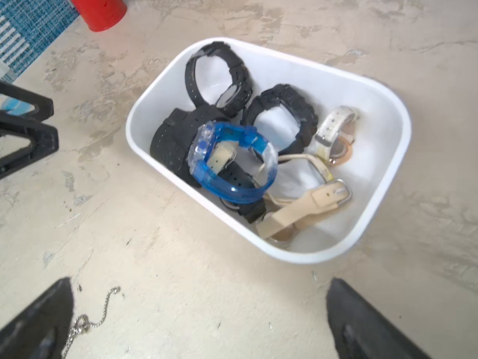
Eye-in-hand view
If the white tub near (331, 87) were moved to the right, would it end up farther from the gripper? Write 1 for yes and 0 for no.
1
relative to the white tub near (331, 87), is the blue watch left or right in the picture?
left
